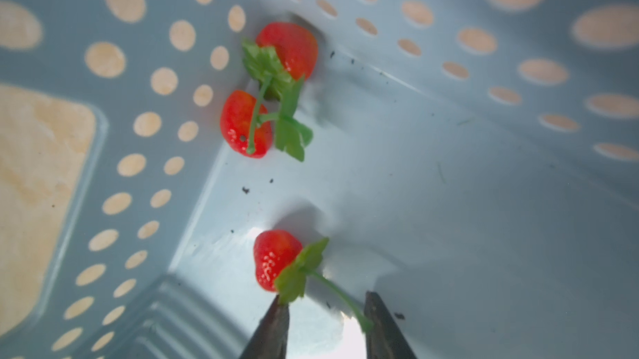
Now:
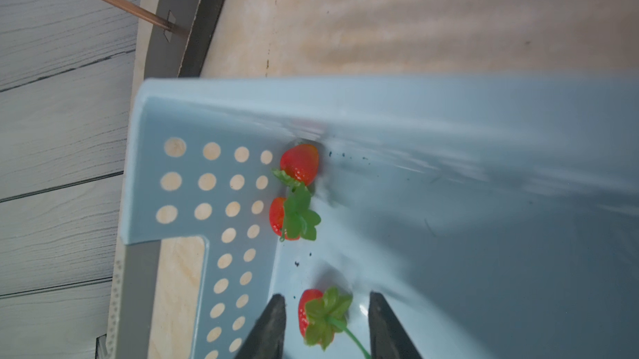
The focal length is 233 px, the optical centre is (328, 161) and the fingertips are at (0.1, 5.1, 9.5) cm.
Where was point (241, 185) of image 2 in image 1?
[189, 45]
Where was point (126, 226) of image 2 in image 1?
out of view
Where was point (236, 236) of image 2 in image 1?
[160, 130]
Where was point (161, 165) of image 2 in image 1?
out of view
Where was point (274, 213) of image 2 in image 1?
[235, 111]
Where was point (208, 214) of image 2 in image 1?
[117, 71]
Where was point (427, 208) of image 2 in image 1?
[446, 152]
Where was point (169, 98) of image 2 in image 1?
out of view
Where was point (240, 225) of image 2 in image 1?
[170, 114]
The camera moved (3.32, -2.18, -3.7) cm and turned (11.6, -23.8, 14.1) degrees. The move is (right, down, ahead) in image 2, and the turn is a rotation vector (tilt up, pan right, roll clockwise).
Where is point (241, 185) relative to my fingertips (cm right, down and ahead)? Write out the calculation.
In image 1: (189, 45)
Lens distortion: small, but non-square pixels can throw off triangulation
Depth by eye ~ 12.8 cm
Right of the camera = (x - centre x) * depth / focal length = (241 - 328) * 12.8 / 233 = -4.8 cm
Down from the camera = (y - centre y) * depth / focal length = (185 - 161) * 12.8 / 233 = 1.3 cm
From the fingertips = (right, down, depth) - fingertips = (-4.8, 1.3, 12.8) - (0.1, 5.1, 9.5) = (-4.9, -3.8, 3.3) cm
Between the fingers? no
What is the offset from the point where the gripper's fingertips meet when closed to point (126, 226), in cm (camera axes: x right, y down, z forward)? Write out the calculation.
In image 1: out of view, so can't triangulate
Depth by eye ~ 9.4 cm
Right of the camera ~ -8.1 cm
Down from the camera ~ 2.4 cm
From the fingertips = (right, down, depth) - fingertips = (-8.1, 2.4, 9.4) - (0.1, 5.1, 9.5) = (-8.2, -2.7, -0.1) cm
Between the fingers? no
